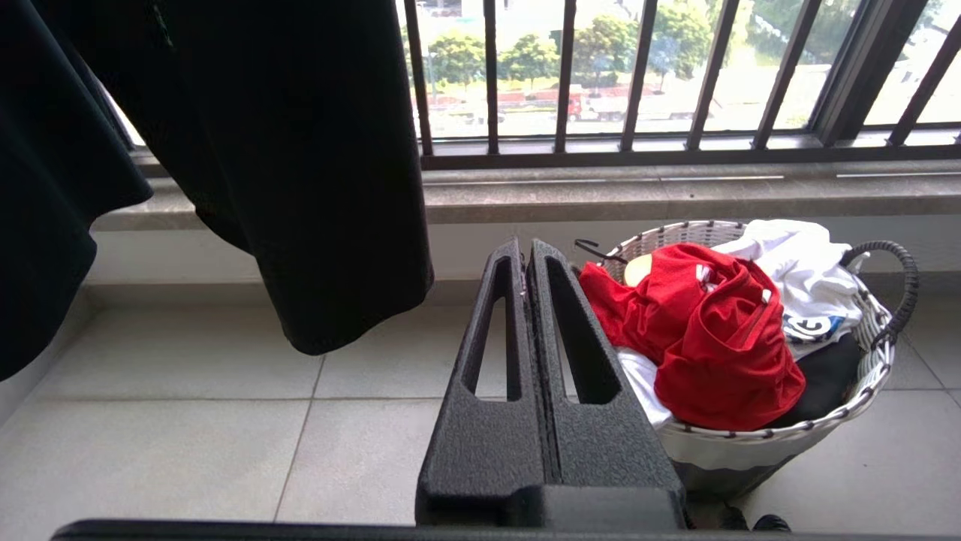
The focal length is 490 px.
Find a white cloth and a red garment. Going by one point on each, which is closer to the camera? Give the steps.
White cloth: at (785, 245), depth ≈ 67.1 cm
Red garment: at (695, 318), depth ≈ 49.4 cm
Depths: 49.4 < 67.1
Closer: red garment
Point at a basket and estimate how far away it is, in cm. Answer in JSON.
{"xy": [725, 460], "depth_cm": 55.3}
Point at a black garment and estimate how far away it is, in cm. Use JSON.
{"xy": [829, 365], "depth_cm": 56.7}
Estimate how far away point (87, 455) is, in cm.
88.6
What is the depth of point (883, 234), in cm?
95.1
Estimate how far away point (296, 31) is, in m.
0.255
